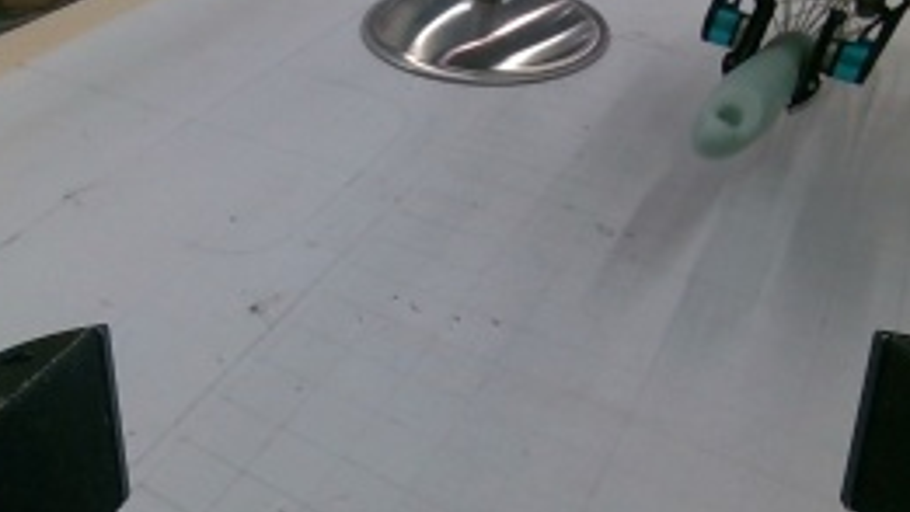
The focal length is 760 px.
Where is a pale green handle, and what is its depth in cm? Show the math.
Position in the image: (744, 106)
Opposite edges: (729, 75), (776, 112)
Apparent size = √((776 − 729)² + (112 − 75)²) = 60 px
Actual size ≈ 2.1 cm
Depth = focal length × actual size / apparent size = 760 × 2.1 / 60 = 26.6 cm
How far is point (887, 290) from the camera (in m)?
0.293
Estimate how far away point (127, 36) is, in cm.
45.8
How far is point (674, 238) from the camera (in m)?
0.315
